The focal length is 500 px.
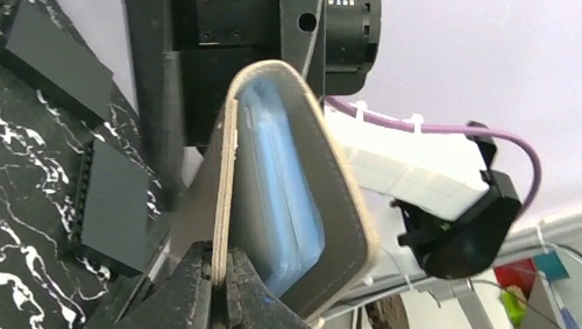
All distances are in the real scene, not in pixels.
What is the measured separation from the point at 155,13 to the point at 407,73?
56.9 centimetres

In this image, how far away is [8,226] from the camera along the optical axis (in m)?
0.483

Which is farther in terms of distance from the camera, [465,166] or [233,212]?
[465,166]

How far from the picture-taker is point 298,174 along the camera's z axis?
151mm

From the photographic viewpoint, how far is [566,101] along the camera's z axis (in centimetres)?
72.8

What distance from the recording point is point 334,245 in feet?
0.470

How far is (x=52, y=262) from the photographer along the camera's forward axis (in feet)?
1.693

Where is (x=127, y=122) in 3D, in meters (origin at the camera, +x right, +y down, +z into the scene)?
(-0.248, -0.064, 0.744)

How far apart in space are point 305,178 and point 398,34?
0.602 metres

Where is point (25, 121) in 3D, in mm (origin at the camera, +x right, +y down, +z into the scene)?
(-313, -52, 561)

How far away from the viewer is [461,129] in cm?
46.0

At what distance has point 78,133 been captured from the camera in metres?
0.637

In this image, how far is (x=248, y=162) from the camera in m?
0.150

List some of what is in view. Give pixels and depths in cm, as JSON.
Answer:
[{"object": "blue card", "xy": [284, 190], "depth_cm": 14.6}, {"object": "holder", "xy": [350, 224], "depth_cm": 14.1}]

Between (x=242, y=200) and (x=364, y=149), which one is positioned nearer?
(x=242, y=200)

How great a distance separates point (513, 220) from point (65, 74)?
0.534m

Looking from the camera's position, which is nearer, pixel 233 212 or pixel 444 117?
pixel 233 212

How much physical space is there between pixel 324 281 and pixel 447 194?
0.322 meters
